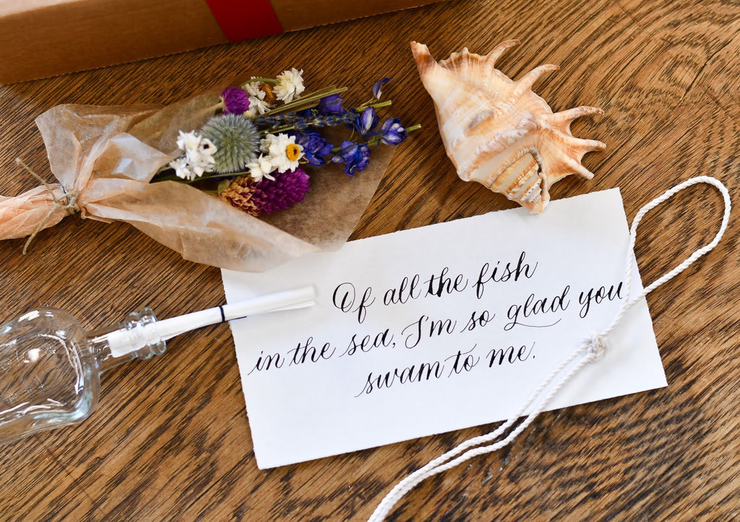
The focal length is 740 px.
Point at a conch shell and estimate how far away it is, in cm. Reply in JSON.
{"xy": [503, 126], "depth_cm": 29.9}
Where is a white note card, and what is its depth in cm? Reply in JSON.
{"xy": [439, 328], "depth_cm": 31.7}
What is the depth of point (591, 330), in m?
0.316
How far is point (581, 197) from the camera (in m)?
0.320
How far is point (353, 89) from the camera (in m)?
0.321
